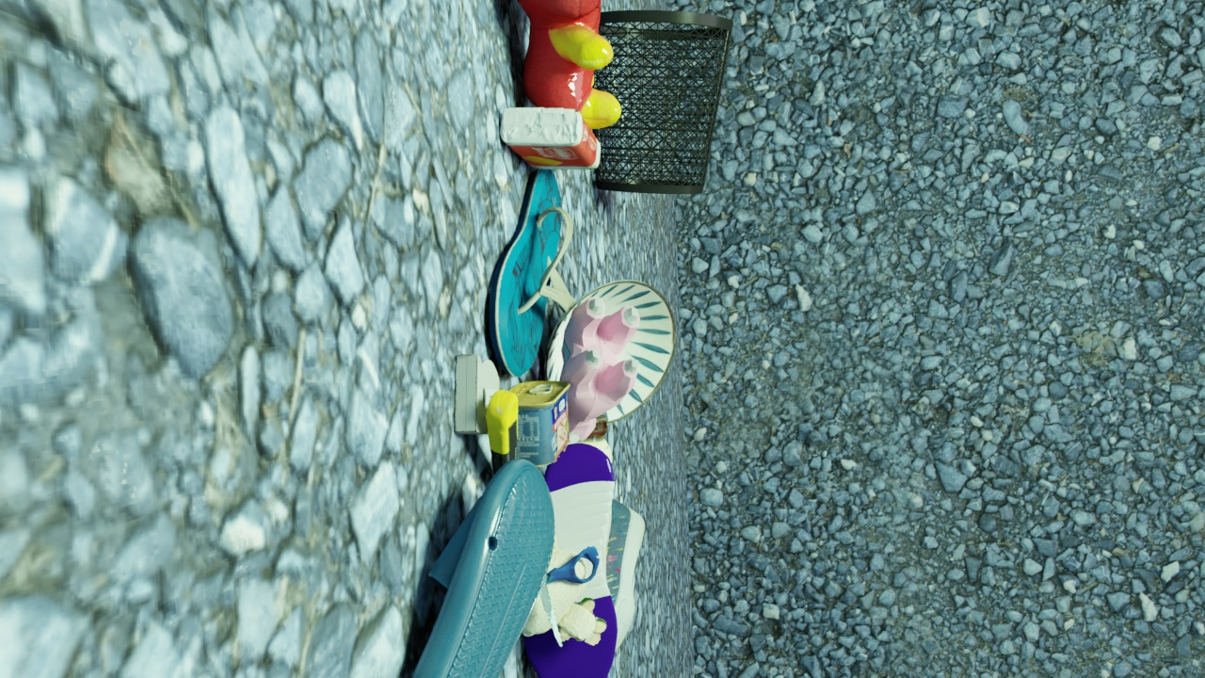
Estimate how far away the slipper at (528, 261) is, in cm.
85.5
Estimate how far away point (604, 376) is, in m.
0.848
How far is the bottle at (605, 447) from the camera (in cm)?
96.1
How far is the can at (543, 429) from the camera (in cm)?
79.2
